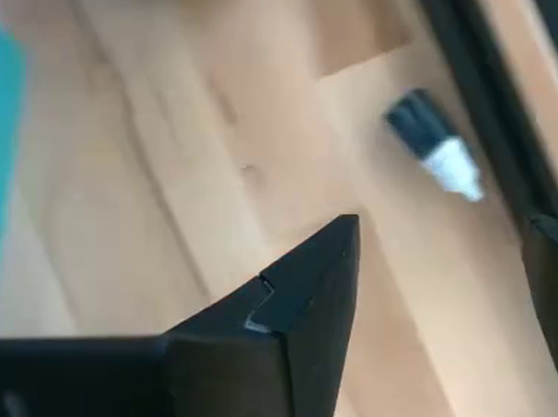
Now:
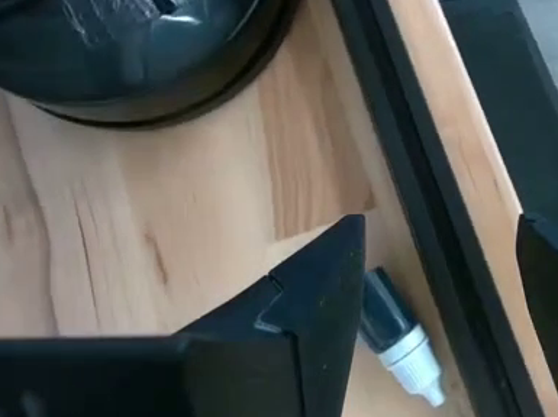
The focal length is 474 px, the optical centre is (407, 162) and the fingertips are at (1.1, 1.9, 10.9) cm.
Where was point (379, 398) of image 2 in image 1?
[424, 203]
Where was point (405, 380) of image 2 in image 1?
[443, 181]
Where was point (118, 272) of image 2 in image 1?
[190, 118]
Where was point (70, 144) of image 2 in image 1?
[125, 2]
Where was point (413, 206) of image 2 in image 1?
[451, 49]
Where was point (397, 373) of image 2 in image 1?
[436, 176]
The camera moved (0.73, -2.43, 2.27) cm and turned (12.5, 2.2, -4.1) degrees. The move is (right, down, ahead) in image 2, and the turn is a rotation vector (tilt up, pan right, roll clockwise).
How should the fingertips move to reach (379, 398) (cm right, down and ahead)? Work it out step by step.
Match in image 1: (424, 203)
Lens distortion: small
Without the rotation = (424, 203) rotated by (-12.5, -2.2, 4.1) degrees = (399, 311)
Shift in y = 311 - 398 = -87 px
Pixels from centre = 311 - 162 = 149 px
Depth = (focal length * move down - pixels from centre * move ahead) / shift = (474 * (-2.43) - 149 * 2.27) / (-87) = (-1151.82 - 338.23) / (-87) = -1490.05 / (-87) = 17.1 cm
Right of the camera = (x - centre x) * depth / focal length = (379 - 407) * 17.1 / 474 = -1.0 cm
Down from the camera = (y - centre y) * depth / focal length = (398 - 162) * 17.1 / 474 = 8.5 cm
Offset = (right, down, depth) - fingertips = (-1.0, 8.5, 17.1) - (1.1, 1.9, 10.9) = (-2.1, 6.6, 6.2) cm
Between the fingers? no
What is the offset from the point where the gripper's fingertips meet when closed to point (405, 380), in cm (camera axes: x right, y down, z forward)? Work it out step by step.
Match in image 1: (443, 181)
Lens distortion: small
Without the rotation = (443, 181) rotated by (-12.5, -2.2, 4.1) degrees = (420, 289)
Shift in y = 289 - 380 = -91 px
Pixels from centre = 289 - 162 = 127 px
Depth = (focal length * move down - pixels from centre * move ahead) / shift = (474 * (-2.43) - 127 * 2.27) / (-91) = (-1151.82 - 288.29) / (-91) = -1440.11 / (-91) = 15.8 cm
Right of the camera = (x - centre x) * depth / focal length = (405 - 407) * 15.8 / 474 = -0.1 cm
Down from the camera = (y - centre y) * depth / focal length = (380 - 162) * 15.8 / 474 = 7.3 cm
Offset = (right, down, depth) - fingertips = (-0.1, 7.3, 15.8) - (1.1, 1.9, 10.9) = (-1.2, 5.4, 4.9) cm
Between the fingers? no
